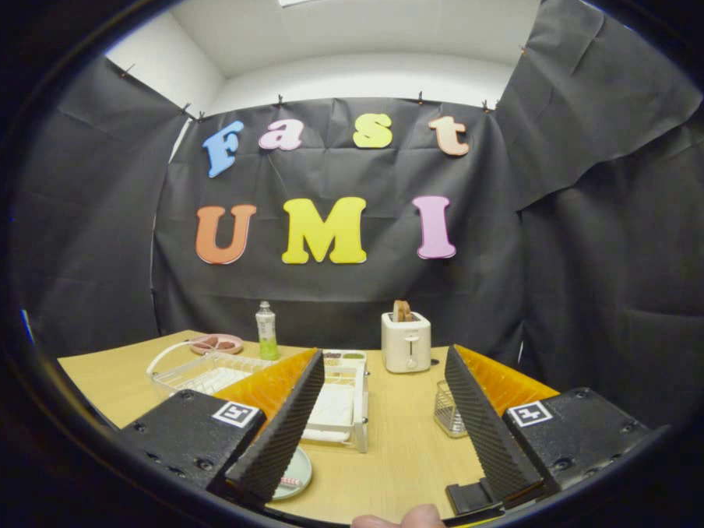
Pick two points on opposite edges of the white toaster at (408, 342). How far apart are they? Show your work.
True size: about 12.3 cm
Opposite edges: (381, 342), (429, 342)
Apparent size = 429 - 381 = 48 px
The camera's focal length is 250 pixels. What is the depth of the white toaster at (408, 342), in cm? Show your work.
Depth = focal length * true size / apparent size = 250 * 12.3 / 48 = 64.1 cm
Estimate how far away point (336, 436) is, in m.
0.275
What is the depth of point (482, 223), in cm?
103.3
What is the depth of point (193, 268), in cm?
87.4
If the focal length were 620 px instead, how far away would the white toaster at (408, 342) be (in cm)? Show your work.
Depth = focal length * true size / apparent size = 620 * 12.3 / 48 = 158.9 cm
